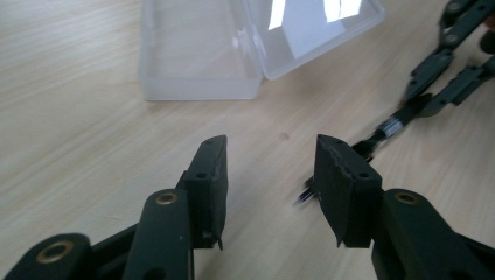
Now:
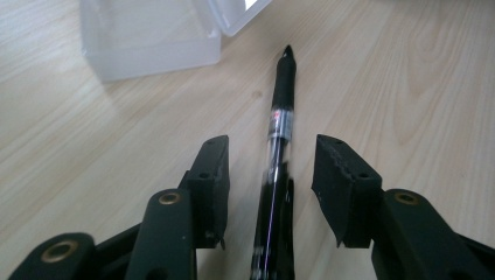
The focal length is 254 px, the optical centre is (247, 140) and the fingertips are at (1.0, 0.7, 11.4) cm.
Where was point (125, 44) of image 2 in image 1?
[171, 67]
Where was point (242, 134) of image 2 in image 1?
[266, 173]
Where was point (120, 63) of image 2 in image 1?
[165, 88]
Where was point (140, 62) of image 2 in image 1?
[185, 89]
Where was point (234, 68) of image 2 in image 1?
[266, 106]
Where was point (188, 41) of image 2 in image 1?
[231, 79]
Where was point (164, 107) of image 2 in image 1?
[199, 135]
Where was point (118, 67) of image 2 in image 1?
[163, 90]
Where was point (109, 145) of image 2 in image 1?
[147, 162]
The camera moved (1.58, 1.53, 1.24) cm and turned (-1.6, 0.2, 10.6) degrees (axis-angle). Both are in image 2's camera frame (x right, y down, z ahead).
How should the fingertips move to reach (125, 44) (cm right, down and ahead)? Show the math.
In image 1: (171, 67)
Lens distortion: small
Corrected for the turn = (171, 67) rotated by (1.6, -0.2, -10.6) degrees = (157, 75)
Disparity in x = 157 - 125 = 32 px
Pixels from centre = 157 - 247 = -90 px
Depth = (focal length × move right - pixels from centre × move ahead) / disparity = (254 × 1.58 - (-90) × 1.24) / 32 = (401.32 - (-111.6)) / 32 = 512.92 / 32 = 16.0 cm
Right of the camera = (x - centre x) × depth / focal length = (125 - 247) × 16.0 / 254 = -7.7 cm
Down from the camera = (y - centre y) × depth / focal length = (44 - 140) × 16.0 / 254 = -6.0 cm
From the fingertips = (right, down, depth) - fingertips = (-7.7, -6.0, 16.0) - (1.0, 0.7, 11.4) = (-8.7, -6.7, 4.6) cm
Is that point where the fingertips would close? no
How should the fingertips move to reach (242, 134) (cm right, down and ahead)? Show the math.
In image 1: (266, 173)
Lens distortion: small
Corrected for the turn = (266, 173) rotated by (1.6, -0.2, -10.6) degrees = (270, 162)
Disparity in x = 270 - 242 = 28 px
Pixels from centre = 270 - 247 = 23 px
Depth = (focal length × move right - pixels from centre × move ahead) / disparity = (254 × 1.58 - 23 × 1.24) / 28 = (401.32 - 28.52) / 28 = 372.8 / 28 = 13.3 cm
Right of the camera = (x - centre x) × depth / focal length = (242 - 247) × 13.3 / 254 = -0.3 cm
Down from the camera = (y - centre y) × depth / focal length = (134 - 140) × 13.3 / 254 = -0.3 cm
From the fingertips = (right, down, depth) - fingertips = (-0.3, -0.3, 13.3) - (1.0, 0.7, 11.4) = (-1.3, -1.0, 1.9) cm
Is that point where the fingertips would close? no
